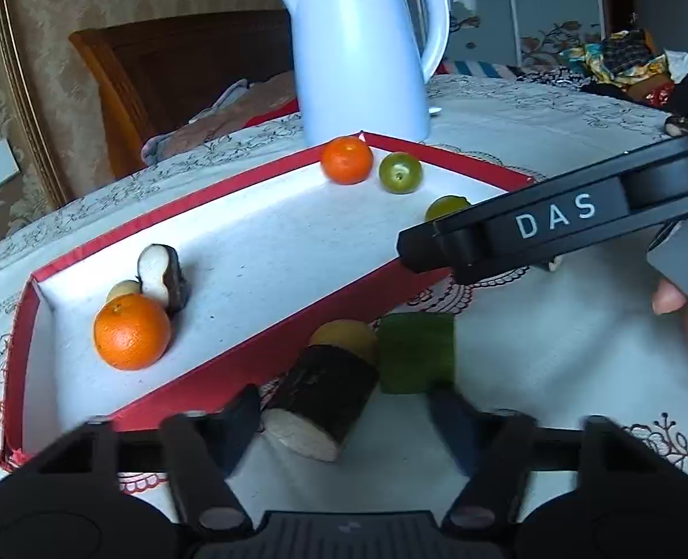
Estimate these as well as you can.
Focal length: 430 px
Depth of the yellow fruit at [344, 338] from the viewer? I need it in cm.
16.9
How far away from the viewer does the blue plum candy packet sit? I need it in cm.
Not found.
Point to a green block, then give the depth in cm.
[417, 352], 15.7 cm
